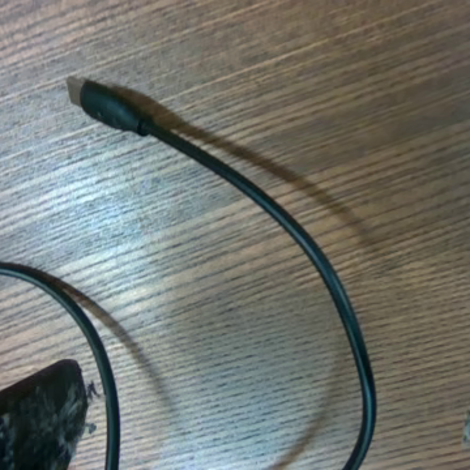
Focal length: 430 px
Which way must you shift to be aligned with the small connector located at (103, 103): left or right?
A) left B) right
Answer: A) left
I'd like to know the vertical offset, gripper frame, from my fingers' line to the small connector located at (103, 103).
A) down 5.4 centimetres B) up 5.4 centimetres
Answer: B) up 5.4 centimetres
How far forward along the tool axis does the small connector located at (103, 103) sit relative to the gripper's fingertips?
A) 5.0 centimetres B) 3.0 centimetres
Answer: A) 5.0 centimetres
